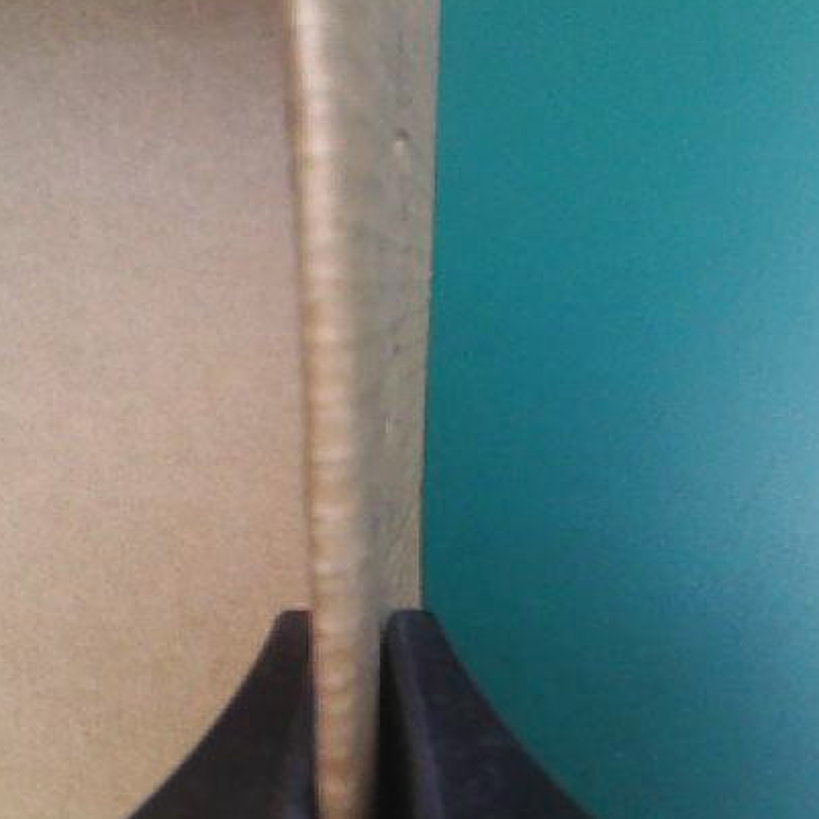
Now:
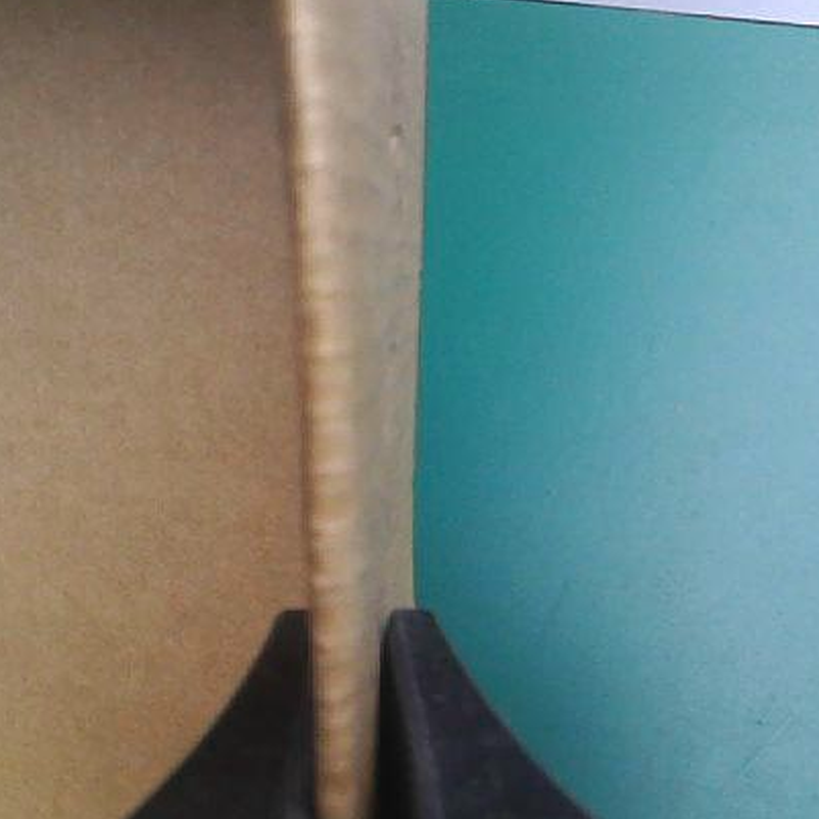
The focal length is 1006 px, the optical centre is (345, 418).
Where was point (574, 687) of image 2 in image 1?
[780, 556]
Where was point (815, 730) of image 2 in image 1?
out of view
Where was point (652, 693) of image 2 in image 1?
out of view
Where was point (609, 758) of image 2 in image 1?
[814, 628]
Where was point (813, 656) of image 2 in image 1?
out of view
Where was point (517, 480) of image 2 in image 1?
[730, 349]
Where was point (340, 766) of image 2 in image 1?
moved
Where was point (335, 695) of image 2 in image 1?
moved
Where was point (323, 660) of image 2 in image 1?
moved
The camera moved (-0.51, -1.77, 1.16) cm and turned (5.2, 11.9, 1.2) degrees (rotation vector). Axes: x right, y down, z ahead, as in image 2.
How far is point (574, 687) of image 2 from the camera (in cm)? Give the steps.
In image 1: (780, 556)
Lens distortion: small
Without the rotation = (780, 556) rotated by (-5.2, -11.9, -1.2) degrees = (558, 632)
Disparity in y = 632 - 687 = -55 px
Pixels from centre = 632 - 418 = 214 px
Depth = (focal length * move down - pixels from centre * move ahead) / disparity = (1006 * (-1.77) - 214 * 1.16) / (-55) = (-1780.62 - 248.24) / (-55) = -2028.86 / (-55) = 36.9 cm
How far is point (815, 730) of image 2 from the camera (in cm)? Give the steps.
In image 1: out of view, so can't triangulate
Depth by eye ~ 34.8 cm
